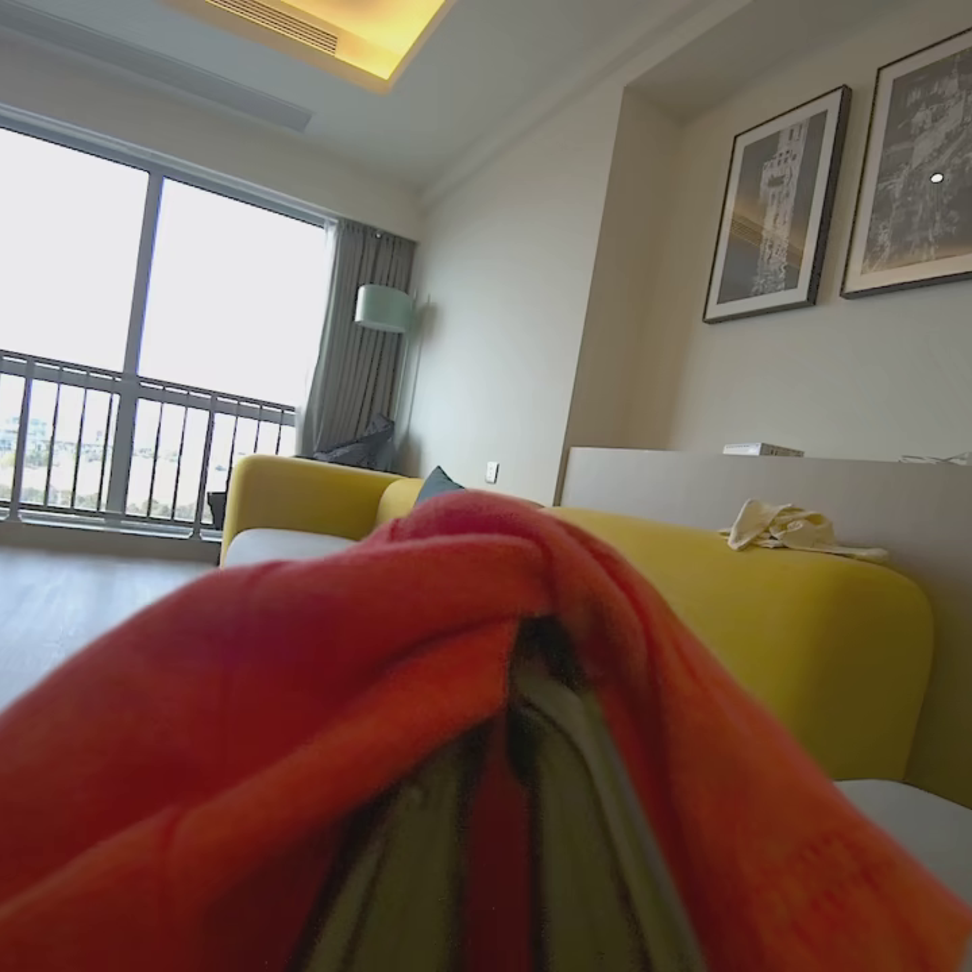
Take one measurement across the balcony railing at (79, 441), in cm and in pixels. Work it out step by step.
Actual span ≈ 71.1 cm
Edges: (66, 514), (93, 367)
Apparent span = sqrt((93 - 66)^2 + (514 - 367)^2) = 149 px
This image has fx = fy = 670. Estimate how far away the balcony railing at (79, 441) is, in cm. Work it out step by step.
Depth = focal length * actual span / apparent span = 670 * 71.1 / 149 = 319.7 cm
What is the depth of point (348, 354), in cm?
351.1
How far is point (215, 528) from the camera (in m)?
3.211
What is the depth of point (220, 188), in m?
3.287
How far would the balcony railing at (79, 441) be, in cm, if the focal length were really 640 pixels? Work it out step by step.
Depth = focal length * actual span / apparent span = 640 * 71.1 / 149 = 305.4 cm
